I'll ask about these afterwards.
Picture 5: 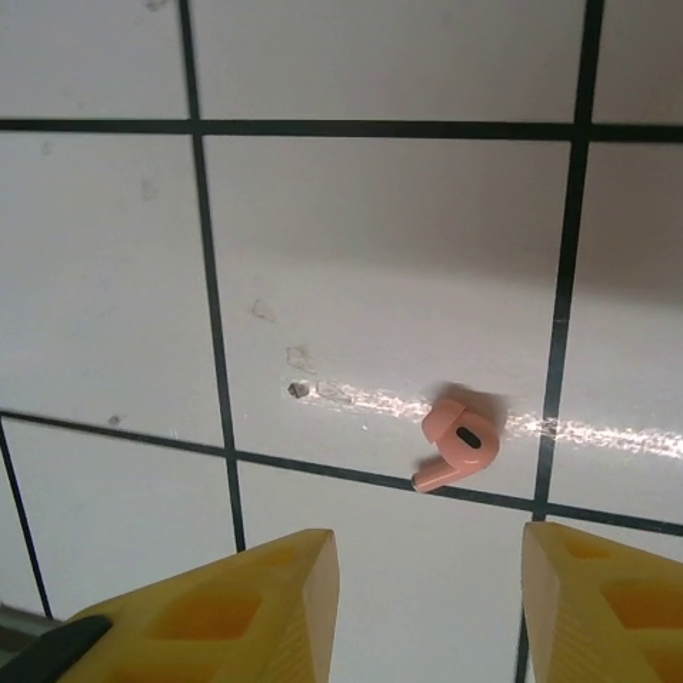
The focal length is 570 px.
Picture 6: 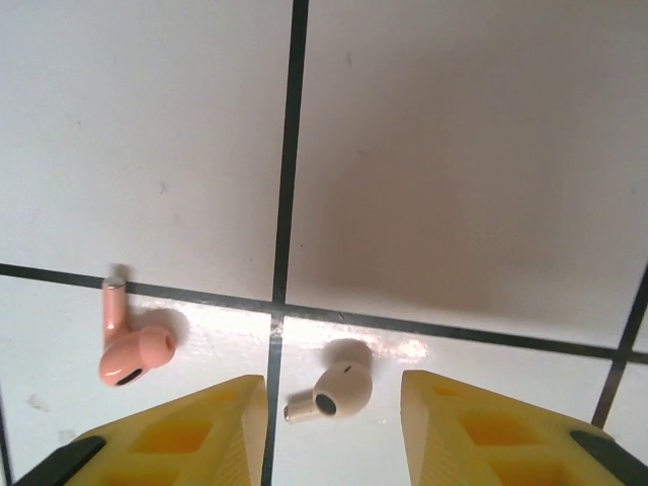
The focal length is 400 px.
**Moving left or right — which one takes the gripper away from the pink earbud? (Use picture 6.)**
Right.

